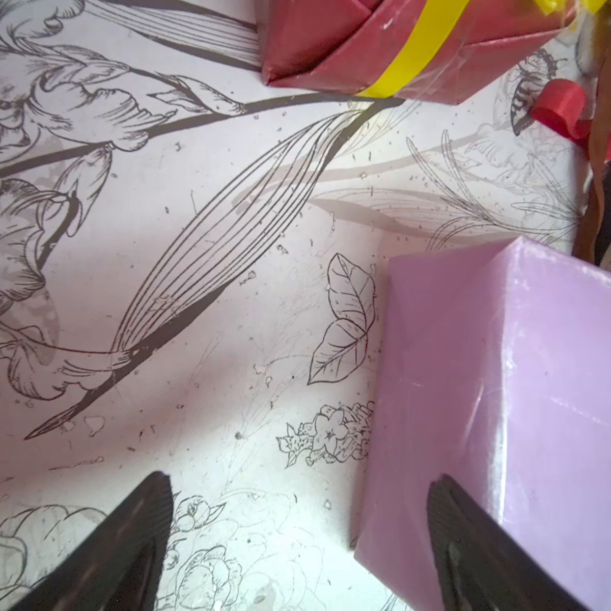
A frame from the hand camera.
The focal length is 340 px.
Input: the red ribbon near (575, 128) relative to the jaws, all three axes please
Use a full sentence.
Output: Relative to the jaws and in their own frame, the red ribbon near (575, 128) is 0.202 m right, 0.080 m up and 0.216 m forward.
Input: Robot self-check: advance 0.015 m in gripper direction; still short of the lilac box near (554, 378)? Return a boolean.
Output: True
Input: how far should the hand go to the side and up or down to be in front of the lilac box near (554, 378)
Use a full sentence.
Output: In the plane perpendicular to the gripper's axis, the tool must move to align with the lilac box near (554, 378) by 0.087 m right and 0.013 m up.
